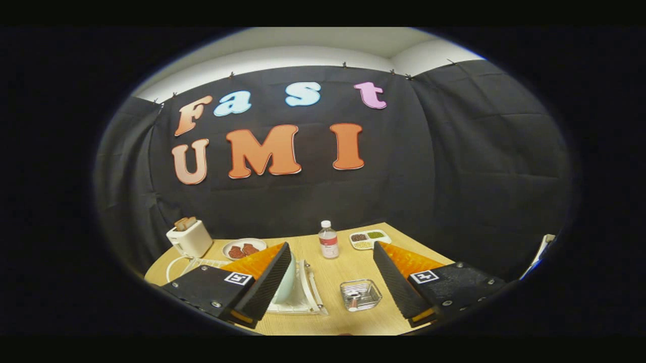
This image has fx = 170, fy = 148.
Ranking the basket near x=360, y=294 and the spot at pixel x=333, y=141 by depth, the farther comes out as the spot at pixel x=333, y=141.
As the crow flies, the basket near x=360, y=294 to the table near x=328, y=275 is 15.6 cm.
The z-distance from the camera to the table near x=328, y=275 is 43.8 cm.
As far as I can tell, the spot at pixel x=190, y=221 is 51.0 cm from the camera.
